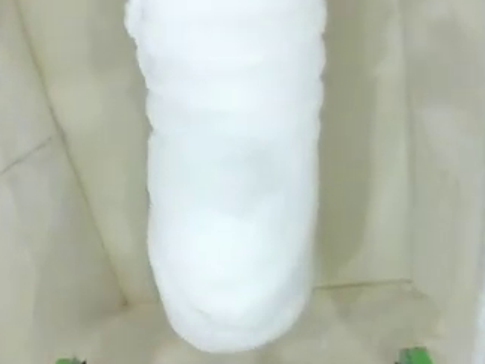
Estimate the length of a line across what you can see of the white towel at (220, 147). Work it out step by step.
True size ≈ 7.5 cm
Edge pixels: (148, 147), (318, 147)
Apparent size = 318 − 148 = 170 px
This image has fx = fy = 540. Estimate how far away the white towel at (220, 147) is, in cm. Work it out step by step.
Distance from the camera = focal length × true size ÷ apparent size = 540 × 7.5 ÷ 170 = 23.8 cm
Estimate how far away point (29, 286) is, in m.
0.264
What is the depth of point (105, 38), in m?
0.272
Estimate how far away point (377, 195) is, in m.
0.303
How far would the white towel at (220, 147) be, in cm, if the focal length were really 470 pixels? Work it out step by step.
Distance from the camera = focal length × true size ÷ apparent size = 470 × 7.5 ÷ 170 = 20.7 cm
